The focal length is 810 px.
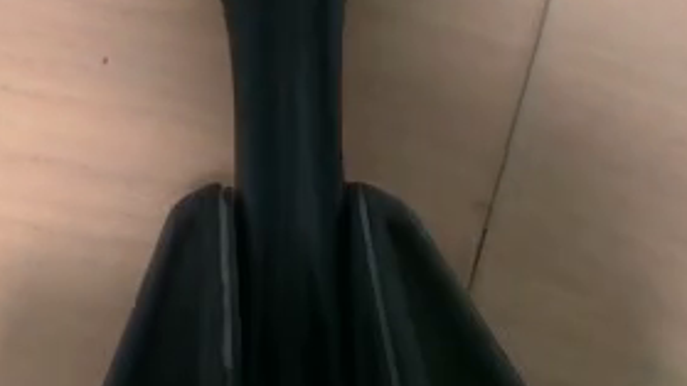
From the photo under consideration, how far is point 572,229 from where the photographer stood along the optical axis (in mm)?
160

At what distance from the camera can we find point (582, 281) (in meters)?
0.157

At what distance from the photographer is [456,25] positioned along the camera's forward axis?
0.560 feet

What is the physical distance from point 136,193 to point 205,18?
0.130 feet

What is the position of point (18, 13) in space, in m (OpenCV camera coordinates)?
(-0.069, -0.038, 0.164)

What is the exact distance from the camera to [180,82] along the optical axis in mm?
161

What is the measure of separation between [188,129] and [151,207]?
0.059 feet

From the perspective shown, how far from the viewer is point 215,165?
155 mm

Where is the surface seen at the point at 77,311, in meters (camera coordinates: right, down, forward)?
(-0.049, 0.022, 0.141)

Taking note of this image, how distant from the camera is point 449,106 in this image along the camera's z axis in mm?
167

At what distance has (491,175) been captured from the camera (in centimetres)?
16.3

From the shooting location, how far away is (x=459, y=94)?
168mm

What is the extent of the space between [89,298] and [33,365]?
16 mm
